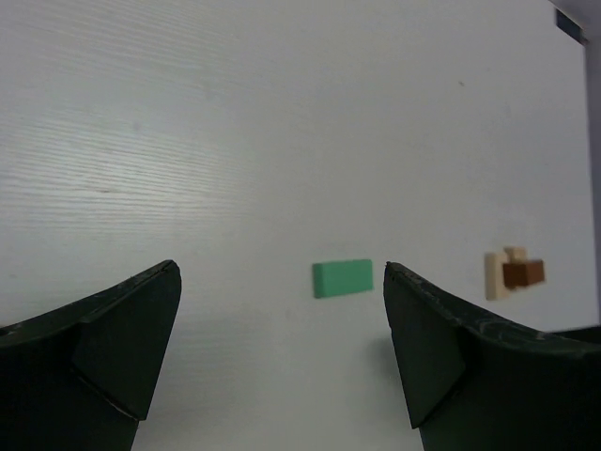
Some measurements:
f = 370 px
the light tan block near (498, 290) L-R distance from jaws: 27 centimeters right
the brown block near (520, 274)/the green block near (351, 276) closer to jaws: the green block
